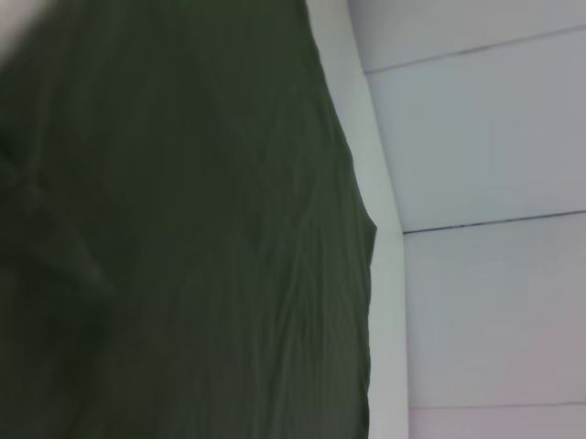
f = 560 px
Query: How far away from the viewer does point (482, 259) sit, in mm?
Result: 1039 millimetres.
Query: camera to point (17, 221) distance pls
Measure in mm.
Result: 162 millimetres.
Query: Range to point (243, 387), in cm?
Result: 30.0 centimetres.
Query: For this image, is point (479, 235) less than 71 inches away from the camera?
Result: Yes.
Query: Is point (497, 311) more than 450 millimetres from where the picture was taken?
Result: Yes.
